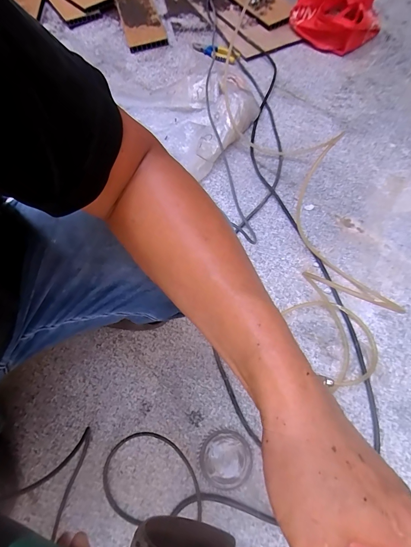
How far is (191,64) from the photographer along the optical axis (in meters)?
1.158

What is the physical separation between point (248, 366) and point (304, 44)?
1.397m

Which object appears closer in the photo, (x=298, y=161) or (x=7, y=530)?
(x=7, y=530)

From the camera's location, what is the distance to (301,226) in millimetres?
779

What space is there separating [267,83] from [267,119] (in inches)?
6.53

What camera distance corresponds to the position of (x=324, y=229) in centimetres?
78.0

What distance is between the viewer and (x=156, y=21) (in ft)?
4.126

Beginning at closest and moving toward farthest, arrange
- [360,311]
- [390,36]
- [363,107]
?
[360,311] < [363,107] < [390,36]

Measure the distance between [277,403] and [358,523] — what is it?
0.065m

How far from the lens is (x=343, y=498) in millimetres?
151

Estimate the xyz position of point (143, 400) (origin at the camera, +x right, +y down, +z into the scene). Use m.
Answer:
(-0.127, 0.263, 0.615)

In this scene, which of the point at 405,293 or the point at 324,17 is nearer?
the point at 405,293

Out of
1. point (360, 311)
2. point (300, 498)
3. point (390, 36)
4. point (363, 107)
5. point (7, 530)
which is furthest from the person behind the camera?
point (390, 36)

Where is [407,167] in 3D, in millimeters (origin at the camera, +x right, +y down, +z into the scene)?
(585, -307, 868)

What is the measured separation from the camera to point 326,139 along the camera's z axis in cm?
90.3

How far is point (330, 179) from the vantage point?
0.856 m

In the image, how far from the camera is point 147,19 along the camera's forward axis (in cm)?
127.1

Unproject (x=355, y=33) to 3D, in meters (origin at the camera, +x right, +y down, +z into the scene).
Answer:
(0.546, -0.877, 1.102)

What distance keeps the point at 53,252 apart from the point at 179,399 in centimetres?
39.8

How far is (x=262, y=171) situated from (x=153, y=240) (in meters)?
0.722

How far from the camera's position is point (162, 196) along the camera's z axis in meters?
0.246

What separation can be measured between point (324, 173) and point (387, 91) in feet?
1.510

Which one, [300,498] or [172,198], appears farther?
[172,198]
